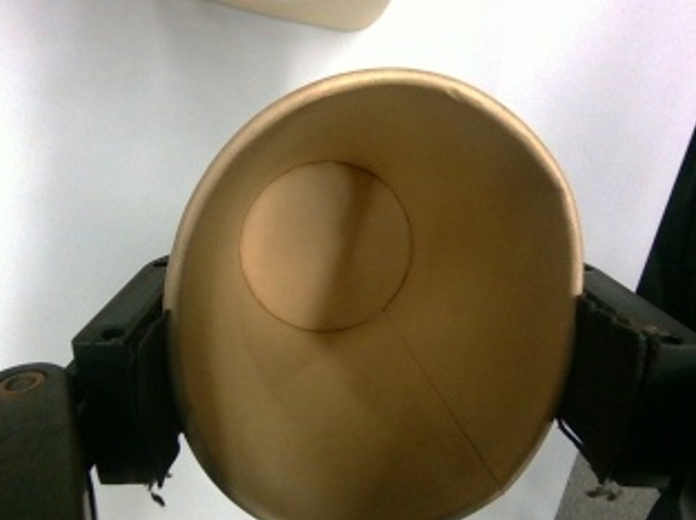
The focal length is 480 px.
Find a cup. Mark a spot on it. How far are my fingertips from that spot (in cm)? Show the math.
Where the fingertips would meet: pixel (361, 298), depth ~ 11.4 cm
Cup: pixel (372, 301), depth ~ 15.6 cm
Forward = object depth - fingertip depth = 15.6 - 11.4 = 4.2 cm
Right of the fingertips ~ 0.7 cm
Down from the fingertips ~ 0.3 cm
Total distance = sqrt(forward**2 + right**2 + down**2) = sqrt(4.2**2 + 0.7**2 + 0.3**2) = 4.3 cm
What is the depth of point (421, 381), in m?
0.110
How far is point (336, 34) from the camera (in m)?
0.276
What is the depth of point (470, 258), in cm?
10.5
